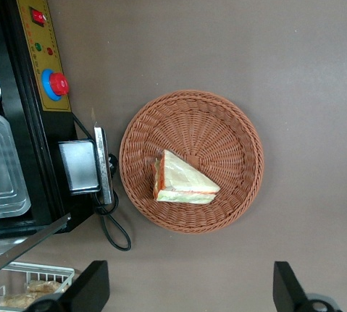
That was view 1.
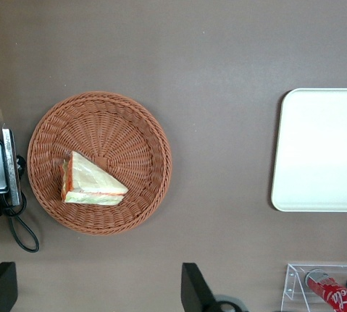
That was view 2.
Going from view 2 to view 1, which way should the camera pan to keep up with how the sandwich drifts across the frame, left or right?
Right.
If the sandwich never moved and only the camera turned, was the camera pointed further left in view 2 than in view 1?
No.
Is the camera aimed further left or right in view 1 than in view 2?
Left.
